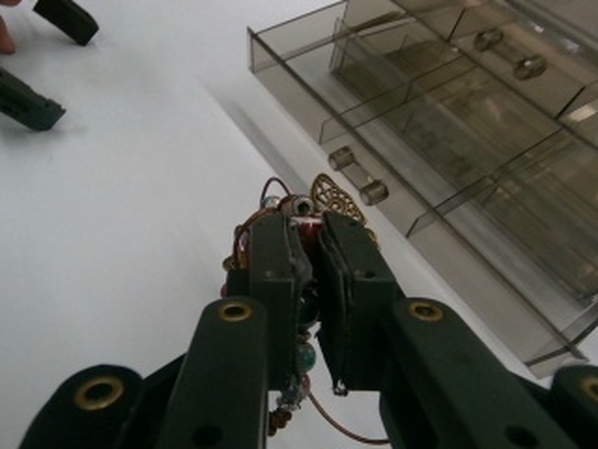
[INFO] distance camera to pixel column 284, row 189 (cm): 24.2
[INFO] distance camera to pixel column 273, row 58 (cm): 22.7
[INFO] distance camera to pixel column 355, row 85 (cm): 30.6
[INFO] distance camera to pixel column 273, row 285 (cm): 7.7
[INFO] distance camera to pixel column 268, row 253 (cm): 8.6
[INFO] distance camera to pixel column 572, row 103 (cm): 19.6
